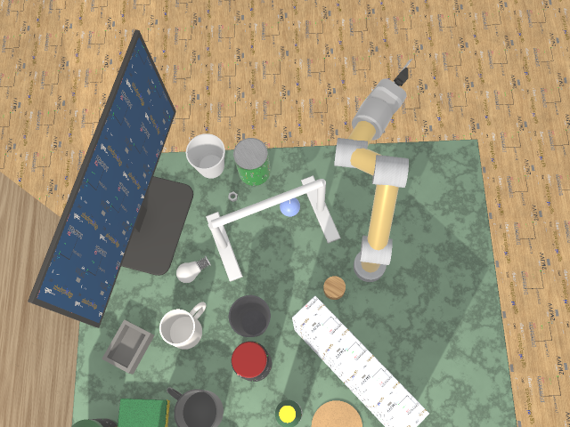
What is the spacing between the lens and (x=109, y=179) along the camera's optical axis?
1109 mm

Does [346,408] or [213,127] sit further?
[213,127]

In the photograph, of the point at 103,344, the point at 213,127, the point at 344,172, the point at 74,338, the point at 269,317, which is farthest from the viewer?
the point at 213,127

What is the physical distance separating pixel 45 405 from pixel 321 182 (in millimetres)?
1129

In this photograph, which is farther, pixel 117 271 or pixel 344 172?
pixel 344 172

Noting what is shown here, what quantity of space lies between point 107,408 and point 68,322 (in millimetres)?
759

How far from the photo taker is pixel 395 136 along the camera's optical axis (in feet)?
7.829

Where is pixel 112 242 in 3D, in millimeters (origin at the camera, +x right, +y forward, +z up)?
(-341, 1198, -57)

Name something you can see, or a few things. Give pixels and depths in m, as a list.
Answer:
- jar [251,361]: 1.155 m
- cylinder [334,287]: 1.289 m

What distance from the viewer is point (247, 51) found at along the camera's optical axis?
253.2cm

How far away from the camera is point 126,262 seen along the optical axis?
134.2 cm

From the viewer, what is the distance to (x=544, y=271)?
2199 mm

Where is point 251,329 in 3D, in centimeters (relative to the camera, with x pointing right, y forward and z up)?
(-7.1, 129.2, -24.8)

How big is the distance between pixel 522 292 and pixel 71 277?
1.673m

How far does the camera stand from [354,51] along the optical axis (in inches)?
98.88

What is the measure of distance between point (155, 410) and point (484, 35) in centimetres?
203.2

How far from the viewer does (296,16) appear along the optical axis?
8.447ft

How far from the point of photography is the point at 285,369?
49.90 inches
